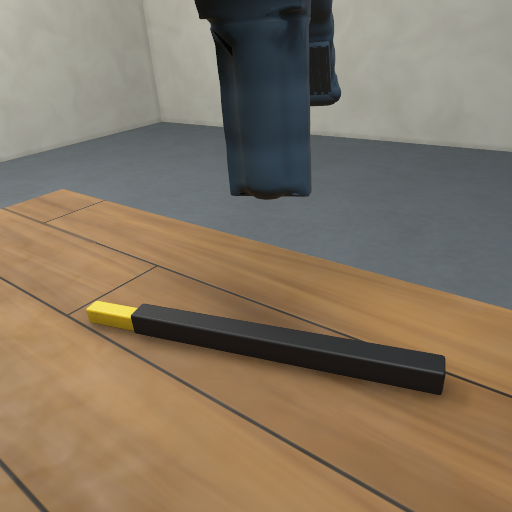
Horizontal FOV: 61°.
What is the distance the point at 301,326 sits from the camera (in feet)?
1.070

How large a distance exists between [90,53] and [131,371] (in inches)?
213.73

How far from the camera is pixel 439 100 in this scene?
365.2cm

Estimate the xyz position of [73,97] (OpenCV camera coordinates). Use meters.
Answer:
(-2.042, -1.773, 4.810)

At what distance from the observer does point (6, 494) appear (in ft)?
0.719

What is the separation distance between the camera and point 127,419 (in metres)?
0.257

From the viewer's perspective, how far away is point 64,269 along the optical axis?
1.430ft

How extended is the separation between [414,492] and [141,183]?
3.405 metres

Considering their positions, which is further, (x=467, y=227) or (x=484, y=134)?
(x=484, y=134)

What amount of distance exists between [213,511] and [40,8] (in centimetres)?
533.7

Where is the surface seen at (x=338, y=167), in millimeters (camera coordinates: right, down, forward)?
(656, -704, 3419)

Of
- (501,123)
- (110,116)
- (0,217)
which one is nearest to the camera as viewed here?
(0,217)

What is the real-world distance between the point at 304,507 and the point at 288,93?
0.186m

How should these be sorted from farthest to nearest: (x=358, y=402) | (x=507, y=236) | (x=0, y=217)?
1. (x=507, y=236)
2. (x=0, y=217)
3. (x=358, y=402)

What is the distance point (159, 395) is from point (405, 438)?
0.486ft

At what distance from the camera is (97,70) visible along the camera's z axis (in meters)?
4.959

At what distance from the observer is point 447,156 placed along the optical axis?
3.485m

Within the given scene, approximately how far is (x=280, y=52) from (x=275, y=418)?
0.634 feet

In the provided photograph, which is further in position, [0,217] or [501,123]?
[501,123]

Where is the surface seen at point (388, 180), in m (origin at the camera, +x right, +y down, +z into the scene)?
(0.942, -0.537, 3.058)

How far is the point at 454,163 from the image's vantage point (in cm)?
330.7

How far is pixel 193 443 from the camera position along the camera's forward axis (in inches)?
9.41
